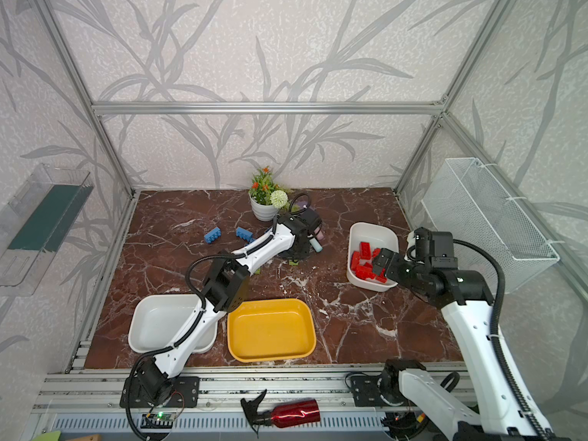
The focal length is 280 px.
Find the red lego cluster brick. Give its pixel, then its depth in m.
(356, 255), 1.035 m
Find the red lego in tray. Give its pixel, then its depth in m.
(365, 252), 1.004 m
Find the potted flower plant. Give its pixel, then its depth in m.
(265, 195), 1.020 m
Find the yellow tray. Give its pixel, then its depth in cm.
(268, 329), 84.6 cm
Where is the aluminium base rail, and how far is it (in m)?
(222, 391), 0.764 m
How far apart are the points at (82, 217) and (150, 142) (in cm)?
36.5
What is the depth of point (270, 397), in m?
0.749
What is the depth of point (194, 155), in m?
1.134
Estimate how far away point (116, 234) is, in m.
1.142
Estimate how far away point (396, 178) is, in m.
1.228
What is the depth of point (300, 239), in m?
0.756
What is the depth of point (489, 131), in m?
0.813
